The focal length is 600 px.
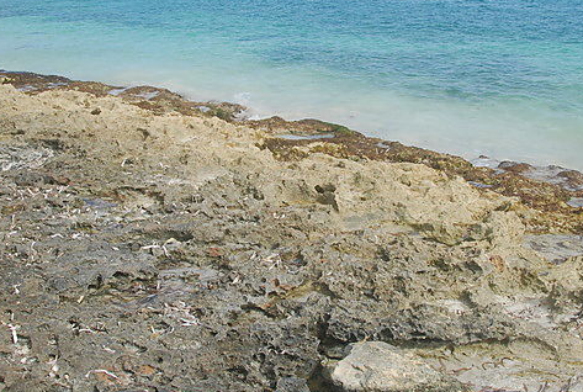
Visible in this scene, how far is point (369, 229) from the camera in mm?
5878

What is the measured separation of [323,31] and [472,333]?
2398cm

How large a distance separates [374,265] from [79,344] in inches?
94.0

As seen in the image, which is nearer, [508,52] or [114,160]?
[114,160]

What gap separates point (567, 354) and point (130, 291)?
3.23 metres

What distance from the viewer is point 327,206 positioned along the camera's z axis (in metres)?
6.35

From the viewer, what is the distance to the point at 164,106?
12489mm

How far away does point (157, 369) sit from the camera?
384 cm

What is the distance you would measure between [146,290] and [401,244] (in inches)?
88.8

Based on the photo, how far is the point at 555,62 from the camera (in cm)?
1845

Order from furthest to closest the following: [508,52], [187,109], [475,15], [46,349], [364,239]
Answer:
[475,15], [508,52], [187,109], [364,239], [46,349]

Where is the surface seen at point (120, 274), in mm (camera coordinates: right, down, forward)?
(-1381, 625, 4981)

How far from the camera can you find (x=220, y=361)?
12.9 ft

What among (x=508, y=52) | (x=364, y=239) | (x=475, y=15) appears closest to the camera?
(x=364, y=239)

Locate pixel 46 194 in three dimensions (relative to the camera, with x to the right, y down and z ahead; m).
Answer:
(-2.55, -0.03, 6.38)

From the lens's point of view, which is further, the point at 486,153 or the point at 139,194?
the point at 486,153

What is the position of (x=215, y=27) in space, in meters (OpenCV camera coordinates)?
(-3.65, -8.07, 28.39)

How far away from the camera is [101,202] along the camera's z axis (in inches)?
248

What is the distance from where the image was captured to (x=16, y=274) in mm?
4864

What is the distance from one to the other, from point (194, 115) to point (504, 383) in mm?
8812

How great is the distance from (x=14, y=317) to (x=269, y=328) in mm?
1764

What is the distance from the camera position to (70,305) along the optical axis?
14.8 ft

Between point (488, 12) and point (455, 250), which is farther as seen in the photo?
point (488, 12)
